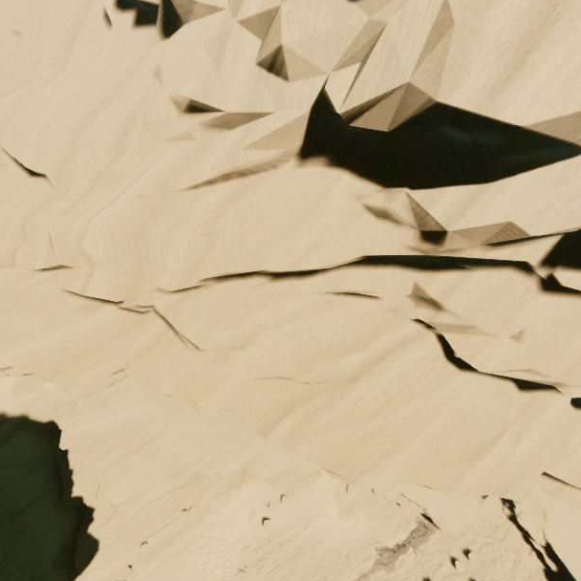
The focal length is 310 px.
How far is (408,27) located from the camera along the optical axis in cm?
365

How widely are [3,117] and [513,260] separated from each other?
11.5 metres

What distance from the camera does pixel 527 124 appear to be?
142 inches

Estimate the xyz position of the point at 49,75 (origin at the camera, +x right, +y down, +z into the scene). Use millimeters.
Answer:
(-5838, -5217, 7225)

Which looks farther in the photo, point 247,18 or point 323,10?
point 247,18

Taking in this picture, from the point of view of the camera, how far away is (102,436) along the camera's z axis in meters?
18.1

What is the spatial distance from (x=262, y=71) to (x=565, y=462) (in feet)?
36.4

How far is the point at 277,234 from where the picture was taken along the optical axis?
5858 mm

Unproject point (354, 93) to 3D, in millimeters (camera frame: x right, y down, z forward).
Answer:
(879, -2748, 4216)

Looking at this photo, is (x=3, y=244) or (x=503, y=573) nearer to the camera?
(x=3, y=244)

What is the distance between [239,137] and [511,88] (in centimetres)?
387

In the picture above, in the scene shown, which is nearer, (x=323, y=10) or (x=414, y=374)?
(x=323, y=10)

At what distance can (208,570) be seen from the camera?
1673 centimetres

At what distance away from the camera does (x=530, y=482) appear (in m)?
6.97

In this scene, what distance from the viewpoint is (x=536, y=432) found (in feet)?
24.7

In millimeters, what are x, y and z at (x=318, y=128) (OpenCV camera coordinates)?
(467, -2721, 5086)

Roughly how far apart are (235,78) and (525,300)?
6.93 meters

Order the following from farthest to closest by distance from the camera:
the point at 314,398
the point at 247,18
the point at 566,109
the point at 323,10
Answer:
the point at 314,398
the point at 247,18
the point at 323,10
the point at 566,109

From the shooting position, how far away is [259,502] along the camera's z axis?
61.5 feet

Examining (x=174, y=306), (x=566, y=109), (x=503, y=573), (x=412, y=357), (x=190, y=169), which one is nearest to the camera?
(x=566, y=109)

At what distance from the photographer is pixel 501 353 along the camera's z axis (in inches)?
270

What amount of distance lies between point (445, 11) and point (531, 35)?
39.2 inches

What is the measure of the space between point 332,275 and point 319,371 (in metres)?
2.10
